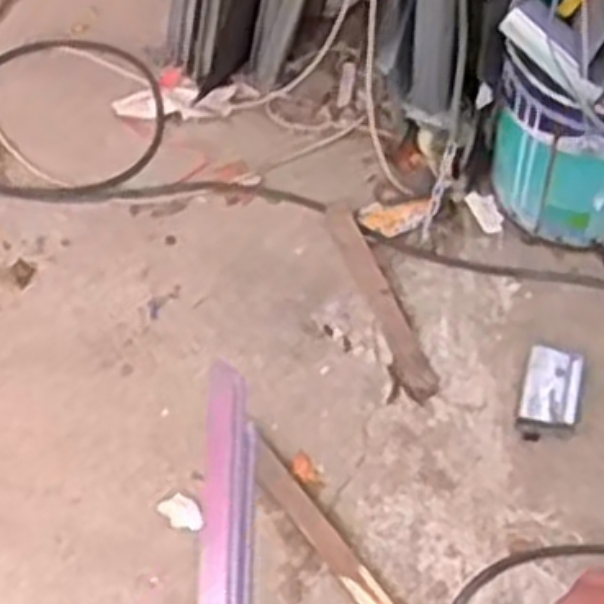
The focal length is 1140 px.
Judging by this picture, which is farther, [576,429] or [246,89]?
[246,89]

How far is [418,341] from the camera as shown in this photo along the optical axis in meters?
1.768

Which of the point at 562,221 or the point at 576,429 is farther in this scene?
the point at 562,221

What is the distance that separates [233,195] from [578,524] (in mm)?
814

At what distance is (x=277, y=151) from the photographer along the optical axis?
6.632 feet

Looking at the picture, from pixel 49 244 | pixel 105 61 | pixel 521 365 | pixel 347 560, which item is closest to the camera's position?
pixel 347 560

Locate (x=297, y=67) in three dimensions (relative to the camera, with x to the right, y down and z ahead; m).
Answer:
(-0.007, -0.428, 2.092)

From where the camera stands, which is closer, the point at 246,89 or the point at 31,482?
the point at 31,482

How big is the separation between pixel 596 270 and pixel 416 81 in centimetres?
42.1

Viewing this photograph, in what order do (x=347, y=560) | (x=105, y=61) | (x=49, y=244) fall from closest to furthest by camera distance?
(x=347, y=560), (x=49, y=244), (x=105, y=61)

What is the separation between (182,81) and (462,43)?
0.601 metres

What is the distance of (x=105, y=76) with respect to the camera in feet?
7.006

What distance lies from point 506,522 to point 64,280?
81.8 cm

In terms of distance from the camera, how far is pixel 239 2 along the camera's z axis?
1940 millimetres

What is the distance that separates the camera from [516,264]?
6.114 feet

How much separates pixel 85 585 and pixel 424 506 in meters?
0.479

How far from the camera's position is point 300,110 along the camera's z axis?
2.095m

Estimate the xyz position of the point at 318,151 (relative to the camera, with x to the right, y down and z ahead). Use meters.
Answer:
(0.030, -0.263, 2.000)

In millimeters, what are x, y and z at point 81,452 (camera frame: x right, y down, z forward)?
(-325, 223, 1715)

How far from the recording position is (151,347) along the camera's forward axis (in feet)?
5.919

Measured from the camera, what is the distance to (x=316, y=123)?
2.054 meters

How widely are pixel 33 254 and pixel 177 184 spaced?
0.894ft

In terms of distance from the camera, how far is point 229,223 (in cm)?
192.8
